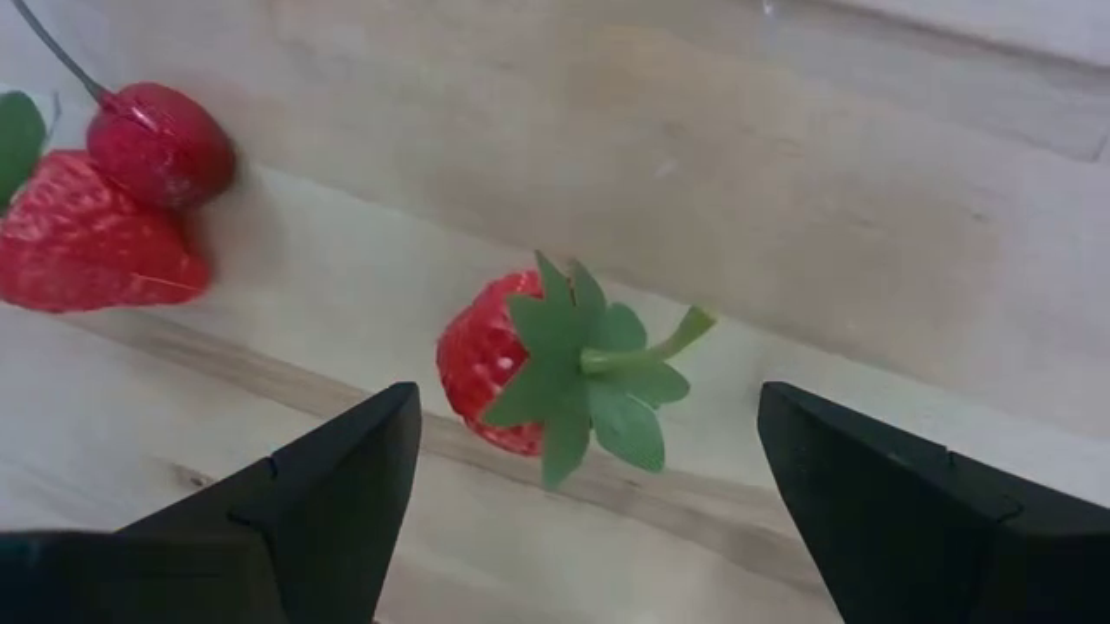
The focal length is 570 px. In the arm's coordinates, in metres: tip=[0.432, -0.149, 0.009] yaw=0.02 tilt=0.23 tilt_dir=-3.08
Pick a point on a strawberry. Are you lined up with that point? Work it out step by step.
Strawberry: at (522, 371)
Where the gripper would land: (608, 405)
Gap right in the image ≈ -0.011 m
Gap up in the image ≈ 0.018 m
Image right, in the arm's axes = (cos(yaw), sin(yaw)) = (cos(0.02), sin(0.02)) = (1.000, 0.020)
Image up, in the arm's axes = (-sin(yaw), cos(yaw)) = (-0.020, 1.000)
Move = gap right · image right + gap up · image up = -0.011 · (1.000, 0.020) + 0.018 · (-0.020, 1.000) = (-0.011, 0.018) m
New position = tip + move = (0.432, -0.149) + (-0.011, 0.018) = (0.421, -0.131) m
Distance to move = √((-0.011)² + 0.018²) = 0.021 m
Lined up (within 0.02 m)? 0.021 ≥ 0.02, so no
